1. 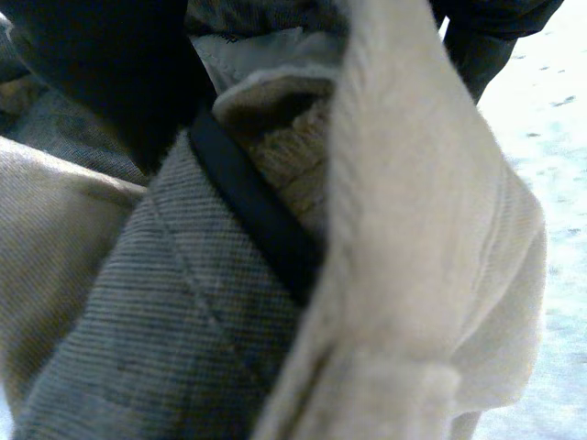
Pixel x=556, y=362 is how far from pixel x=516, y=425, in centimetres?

9.3 cm.

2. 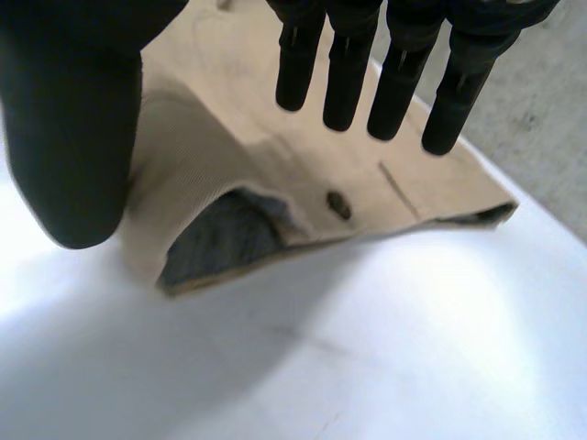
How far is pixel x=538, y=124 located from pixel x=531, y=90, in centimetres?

4.8 cm.

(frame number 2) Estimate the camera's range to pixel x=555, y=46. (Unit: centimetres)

46.4 cm.

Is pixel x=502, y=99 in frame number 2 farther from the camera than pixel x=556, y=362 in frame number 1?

Yes.

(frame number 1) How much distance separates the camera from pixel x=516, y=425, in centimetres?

45.0 cm.

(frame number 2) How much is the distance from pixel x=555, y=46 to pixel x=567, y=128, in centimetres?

10.7 cm.

